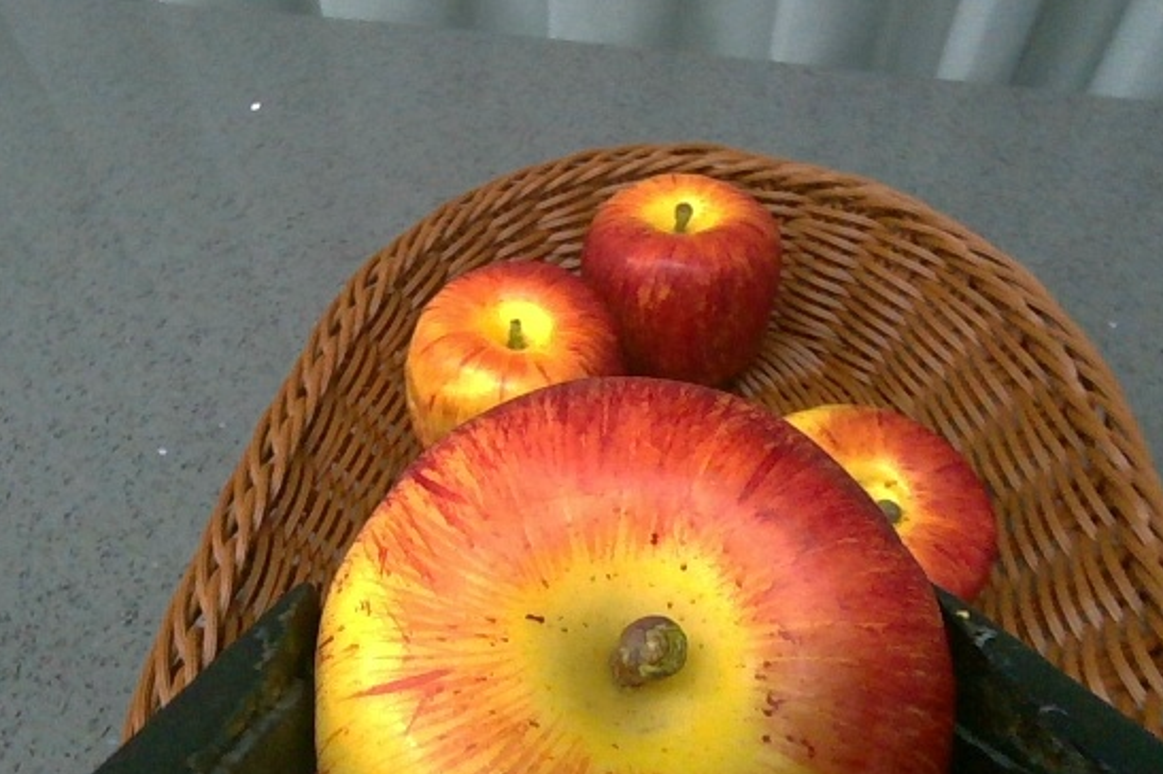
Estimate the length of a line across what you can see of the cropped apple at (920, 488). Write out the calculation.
Physical span ≈ 5.3 cm
Opposite edges: (846, 404), (992, 568)
Span in the image = sqrt((992 - 846)^2 + (568 - 404)^2) = 220 px
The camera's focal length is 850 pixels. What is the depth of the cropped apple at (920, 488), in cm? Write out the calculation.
Distance = focal length * physical span / span in the image = 850 * 5.3 / 220 = 20.5 cm
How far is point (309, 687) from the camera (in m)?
0.089
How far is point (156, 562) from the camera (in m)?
0.295
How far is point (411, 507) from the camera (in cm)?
8.9
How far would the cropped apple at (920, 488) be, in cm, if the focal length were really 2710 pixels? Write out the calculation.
Distance = focal length * physical span / span in the image = 2710 * 5.3 / 220 = 65.3 cm
